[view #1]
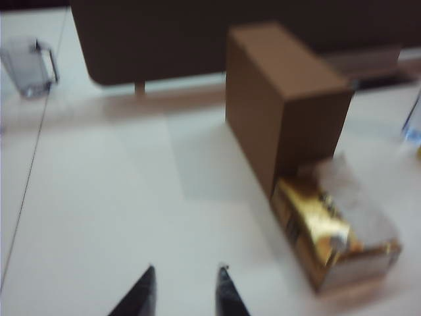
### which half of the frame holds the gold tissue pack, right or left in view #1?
Right

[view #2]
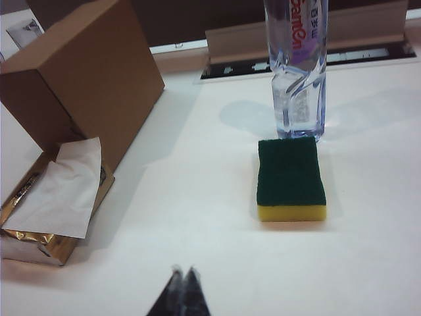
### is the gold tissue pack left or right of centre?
Left

